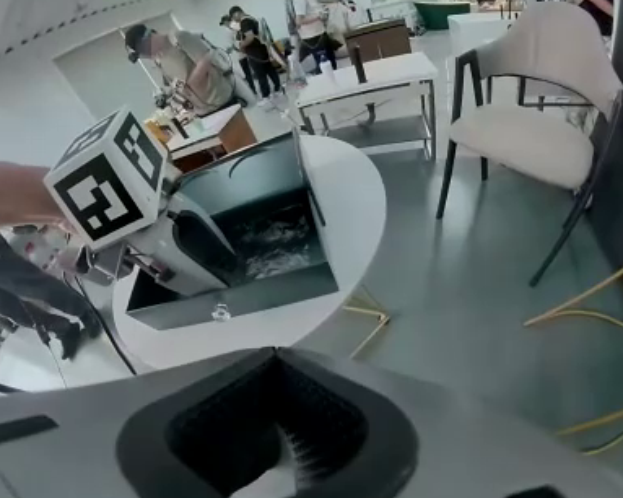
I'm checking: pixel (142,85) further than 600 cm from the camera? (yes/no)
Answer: No.
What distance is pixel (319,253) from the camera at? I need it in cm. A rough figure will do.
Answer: Approximately 28 cm.
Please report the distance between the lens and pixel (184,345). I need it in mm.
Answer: Approximately 256 mm.
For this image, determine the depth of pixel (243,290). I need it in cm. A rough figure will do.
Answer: Approximately 23 cm.
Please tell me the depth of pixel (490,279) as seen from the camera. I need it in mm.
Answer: Approximately 846 mm.
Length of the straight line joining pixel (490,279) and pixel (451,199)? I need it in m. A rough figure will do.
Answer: Approximately 0.44 m.
